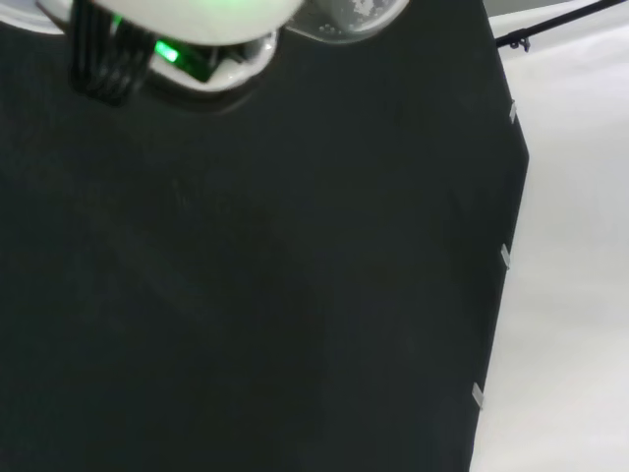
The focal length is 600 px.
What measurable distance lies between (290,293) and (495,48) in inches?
27.42

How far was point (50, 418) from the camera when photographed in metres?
0.317

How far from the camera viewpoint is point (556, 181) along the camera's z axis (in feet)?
3.595

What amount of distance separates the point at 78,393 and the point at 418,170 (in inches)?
19.44

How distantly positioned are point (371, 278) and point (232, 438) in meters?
0.238

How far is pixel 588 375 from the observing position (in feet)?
2.780

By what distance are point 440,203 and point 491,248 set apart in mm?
209

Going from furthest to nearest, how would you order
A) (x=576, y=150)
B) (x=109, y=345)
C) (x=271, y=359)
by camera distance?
(x=576, y=150) > (x=271, y=359) > (x=109, y=345)

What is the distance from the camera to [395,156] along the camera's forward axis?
67.0cm

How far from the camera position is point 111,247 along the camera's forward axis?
352 mm

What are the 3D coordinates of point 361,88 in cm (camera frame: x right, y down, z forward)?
(4.5, -15.1, 61.2)

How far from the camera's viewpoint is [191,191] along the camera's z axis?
40.7 centimetres

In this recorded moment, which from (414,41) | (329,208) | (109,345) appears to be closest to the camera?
(109,345)

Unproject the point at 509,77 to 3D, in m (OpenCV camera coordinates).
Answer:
(0.421, -0.350, 1.324)

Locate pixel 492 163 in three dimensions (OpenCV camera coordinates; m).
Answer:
(0.281, -0.117, 0.964)

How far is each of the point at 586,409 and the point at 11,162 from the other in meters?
0.778

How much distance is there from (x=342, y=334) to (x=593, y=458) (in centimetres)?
43.9

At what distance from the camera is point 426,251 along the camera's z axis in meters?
0.731

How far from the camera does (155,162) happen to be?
1.256 feet

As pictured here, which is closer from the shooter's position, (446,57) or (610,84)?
(446,57)

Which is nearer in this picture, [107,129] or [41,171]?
[41,171]

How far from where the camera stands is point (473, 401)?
0.840 meters

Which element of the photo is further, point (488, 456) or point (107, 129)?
point (488, 456)
